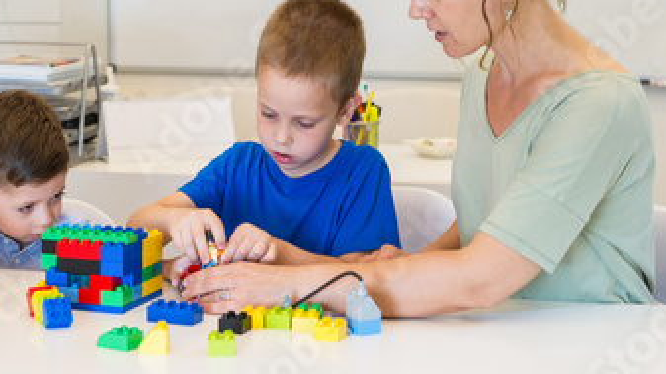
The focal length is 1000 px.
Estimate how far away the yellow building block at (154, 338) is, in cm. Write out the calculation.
Opposite edges: (159, 321), (159, 355)
Real span ~ 3.7 cm
Span in pixels = 355 - 321 = 34 px
Depth = focal length * real span / span in pixels = 1000 * 3.7 / 34 = 108.8 cm
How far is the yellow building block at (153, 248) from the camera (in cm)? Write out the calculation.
Opposite edges: (152, 228), (152, 264)
Real span ~ 4.6 cm
Span in pixels = 264 - 228 = 36 px
Depth = focal length * real span / span in pixels = 1000 * 4.6 / 36 = 127.8 cm
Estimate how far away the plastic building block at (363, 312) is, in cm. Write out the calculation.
Opposite edges: (359, 281), (365, 336)
Real span ~ 6.2 cm
Span in pixels = sqrt((365 - 359)**2 + (336 - 281)**2) = 55 px
Depth = focal length * real span / span in pixels = 1000 * 6.2 / 55 = 112.7 cm
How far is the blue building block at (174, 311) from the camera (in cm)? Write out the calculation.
Opposite edges: (146, 309), (203, 315)
Real span ~ 6.6 cm
Span in pixels = sqrt((203 - 146)**2 + (315 - 309)**2) = 57 px
Depth = focal length * real span / span in pixels = 1000 * 6.6 / 57 = 115.8 cm
